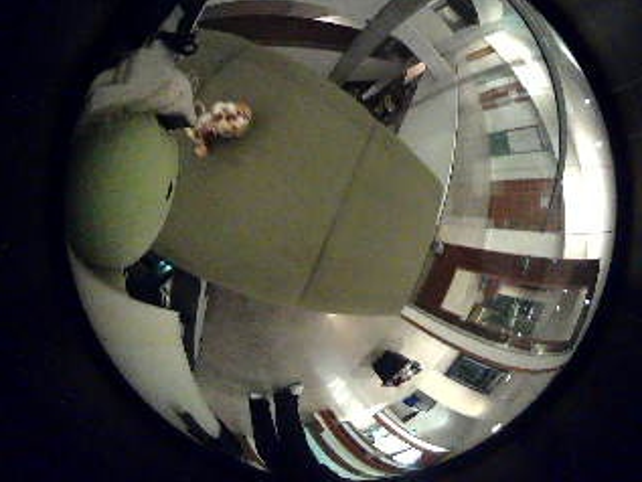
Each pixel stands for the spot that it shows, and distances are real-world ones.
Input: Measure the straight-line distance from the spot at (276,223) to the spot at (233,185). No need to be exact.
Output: 147 mm.
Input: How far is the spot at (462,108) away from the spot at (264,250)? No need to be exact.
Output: 3675 mm.
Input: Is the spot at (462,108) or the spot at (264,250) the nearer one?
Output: The spot at (264,250).
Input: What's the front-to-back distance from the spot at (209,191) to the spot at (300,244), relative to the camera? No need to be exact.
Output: 118 mm.
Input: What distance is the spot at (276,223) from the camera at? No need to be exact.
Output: 400 mm.
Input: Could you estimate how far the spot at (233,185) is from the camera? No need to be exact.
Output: 338 mm.
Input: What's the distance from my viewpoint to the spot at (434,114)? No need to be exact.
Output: 1824 mm.
